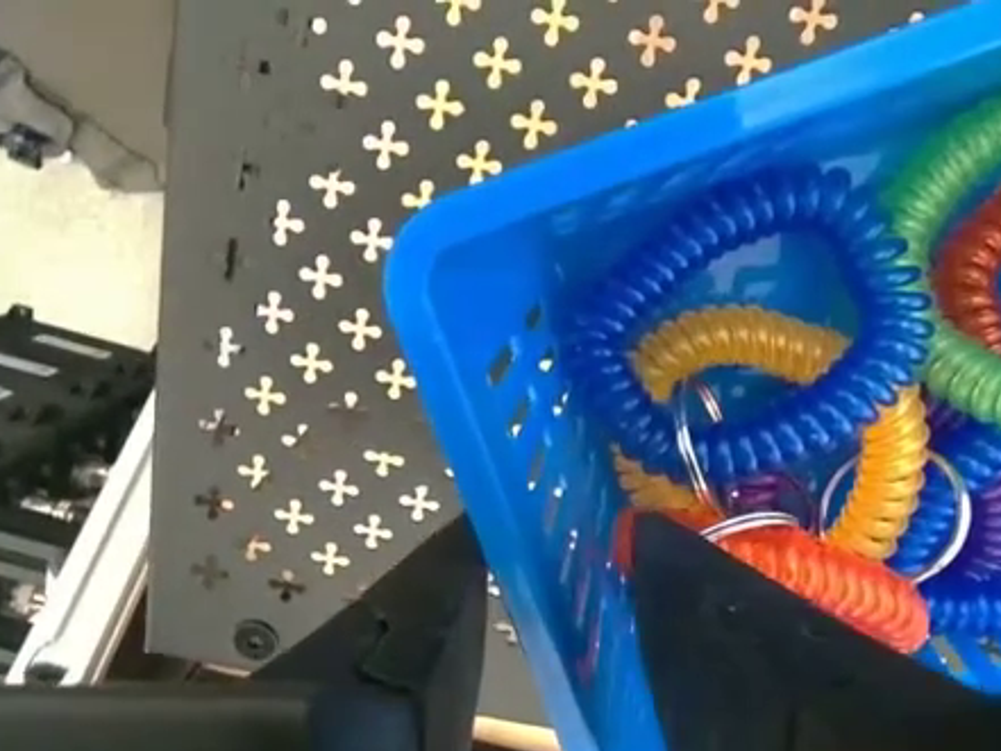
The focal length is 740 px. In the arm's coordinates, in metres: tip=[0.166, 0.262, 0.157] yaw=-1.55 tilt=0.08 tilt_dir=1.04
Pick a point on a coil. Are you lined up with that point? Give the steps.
Coil: pixel (804, 200)
Spot straight below the gripper: (573, 536)
Error right in the picture: about 0.033 m
Error up in the picture: about 0.047 m
Picture right, in the arm's axes = (cos(yaw), sin(yaw)) = (cos(-1.55), sin(-1.55)) = (0.021, -1.000)
Picture up, in the arm's axes = (-sin(yaw), cos(yaw)) = (1.000, 0.021)
Move = error right * picture right + error up * picture up = 0.033 * (0.021, -1.000) + 0.047 * (1.000, 0.021) = (0.048, -0.032) m
New position = tip + move = (0.166, 0.262) + (0.048, -0.032) = (0.214, 0.230) m
Length of the move = sqrt(0.048^2 + (-0.032)^2) = 0.058 m
Lined up (within 0.02 m)? 0.058 >= 0.02, so no
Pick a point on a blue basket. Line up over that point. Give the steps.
Blue basket: pixel (480, 327)
Spot straight below the gripper: (573, 536)
Error right in the picture: about -0.013 m
Error up in the picture: about 0.033 m
Picture right, in the arm's axes = (cos(yaw), sin(yaw)) = (cos(-1.55), sin(-1.55)) = (0.021, -1.000)
Picture up, in the arm's axes = (-sin(yaw), cos(yaw)) = (1.000, 0.021)
Move = error right * picture right + error up * picture up = -0.013 * (0.021, -1.000) + 0.033 * (1.000, 0.021) = (0.033, 0.014) m
New position = tip + move = (0.166, 0.262) + (0.033, 0.014) = (0.199, 0.276) m
Length of the move = sqrt(0.033^2 + 0.014^2) = 0.036 m
Lined up before moving (within 0.02 m)? 0.036 >= 0.02, so no
